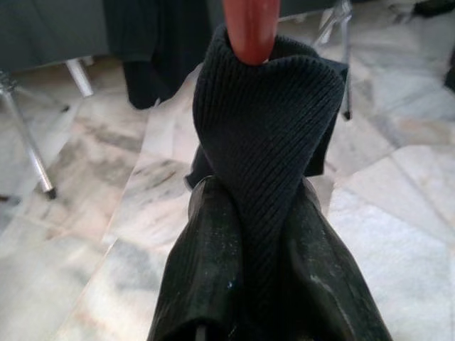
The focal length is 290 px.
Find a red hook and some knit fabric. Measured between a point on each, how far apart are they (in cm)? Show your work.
Red hook: pixel (252, 29), depth ≈ 5.8 cm
Knit fabric: pixel (270, 121), depth ≈ 6.7 cm
Offset in the image plane ≈ 1.8 cm
Depth offset = 6.7 - 5.8 = 0.9 cm
Straight-line distance = √(offset in the image plane² + depth offset²) = √(1.8² + 0.9²) = 2.0 cm
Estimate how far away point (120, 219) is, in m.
0.869
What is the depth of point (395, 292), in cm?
71.6
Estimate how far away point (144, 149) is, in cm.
103.1
